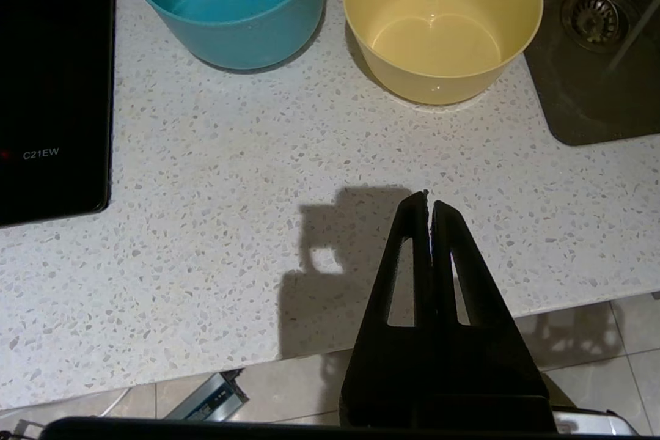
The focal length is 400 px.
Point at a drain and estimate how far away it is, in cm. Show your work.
Position in the image: (596, 19)
Opposite edges: (563, 26), (629, 26)
Size in the image = 629 - 563 = 66 px
Actual size ≈ 5.1 cm
Distance = focal length * actual size / size in the image = 400 * 5.1 / 66 = 30.9 cm
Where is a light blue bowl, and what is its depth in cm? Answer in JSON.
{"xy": [242, 34], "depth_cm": 24.1}
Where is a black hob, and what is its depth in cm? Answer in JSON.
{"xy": [52, 34], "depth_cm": 28.0}
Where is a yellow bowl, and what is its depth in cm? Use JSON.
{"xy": [441, 44], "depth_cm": 29.6}
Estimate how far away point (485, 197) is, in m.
0.27
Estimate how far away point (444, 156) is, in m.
0.27
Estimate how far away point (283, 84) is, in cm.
28.5
